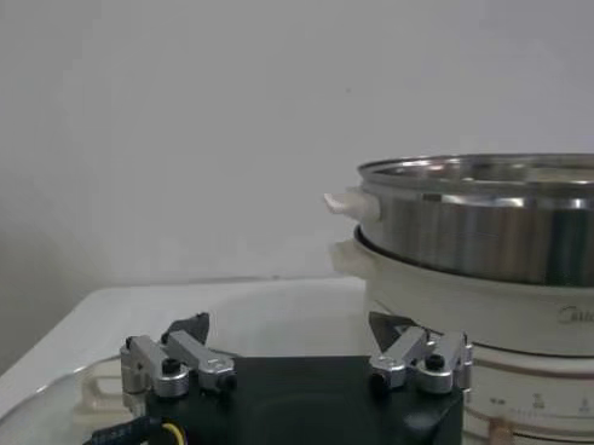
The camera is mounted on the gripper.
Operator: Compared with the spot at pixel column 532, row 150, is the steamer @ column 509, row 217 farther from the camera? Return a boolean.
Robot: False
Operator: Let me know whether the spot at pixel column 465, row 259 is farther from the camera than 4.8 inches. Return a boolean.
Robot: True
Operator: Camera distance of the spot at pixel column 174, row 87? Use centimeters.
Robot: 62.0
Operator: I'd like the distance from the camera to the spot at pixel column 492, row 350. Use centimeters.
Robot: 30.5
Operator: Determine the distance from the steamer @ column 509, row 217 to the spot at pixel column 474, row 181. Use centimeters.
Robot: 3.4
